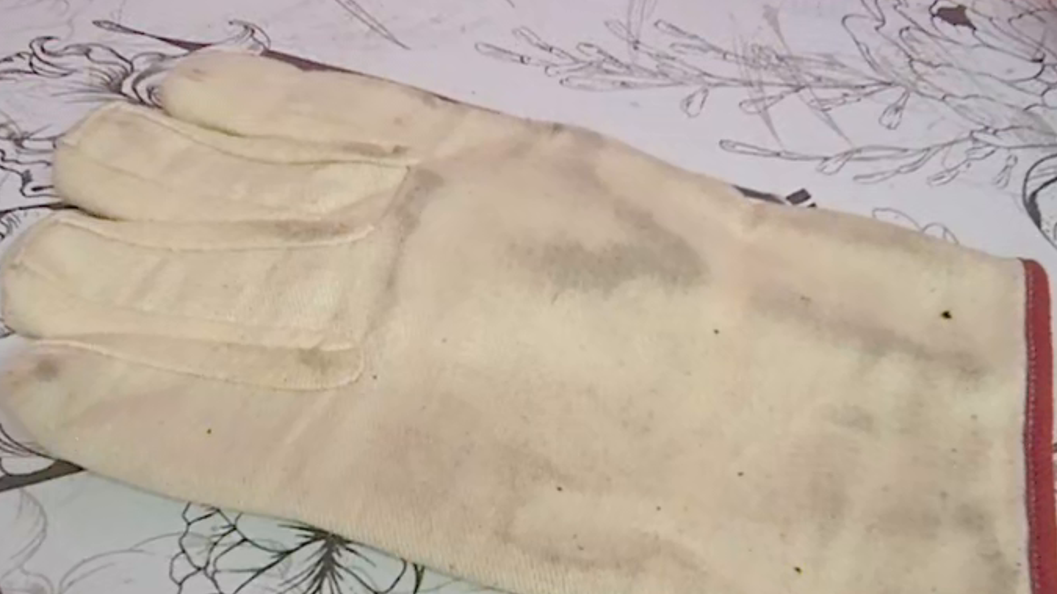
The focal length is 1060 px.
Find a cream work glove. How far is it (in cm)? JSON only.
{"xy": [382, 314], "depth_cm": 23.7}
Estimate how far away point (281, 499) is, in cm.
21.2
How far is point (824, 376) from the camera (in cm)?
24.3
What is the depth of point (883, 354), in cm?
24.8
